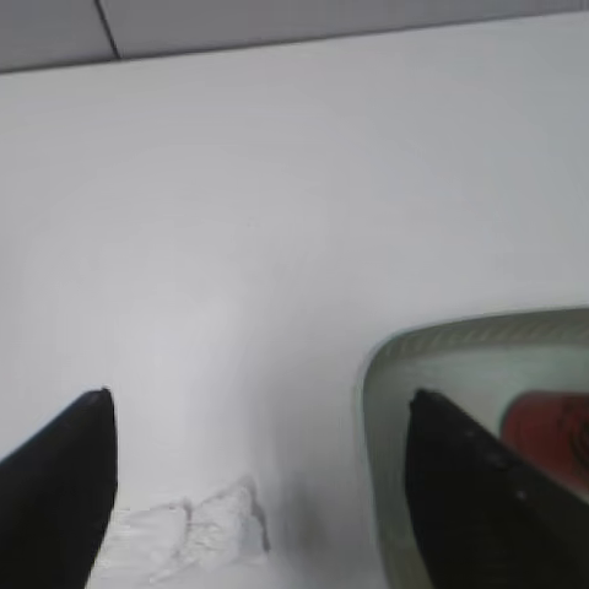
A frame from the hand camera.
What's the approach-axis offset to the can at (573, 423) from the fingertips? about 17.9 cm
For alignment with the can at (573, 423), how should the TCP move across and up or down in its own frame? right: 17.0 cm; down: 11.6 cm
